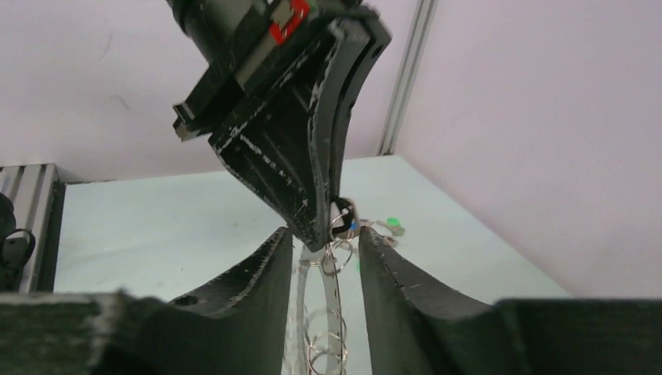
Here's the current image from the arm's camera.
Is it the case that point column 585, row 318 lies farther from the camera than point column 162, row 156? no
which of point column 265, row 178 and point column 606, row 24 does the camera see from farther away point column 606, row 24
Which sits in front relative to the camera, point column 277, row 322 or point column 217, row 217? point column 277, row 322
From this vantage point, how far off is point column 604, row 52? 51.5 centimetres
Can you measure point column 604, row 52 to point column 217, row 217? 63.2 centimetres
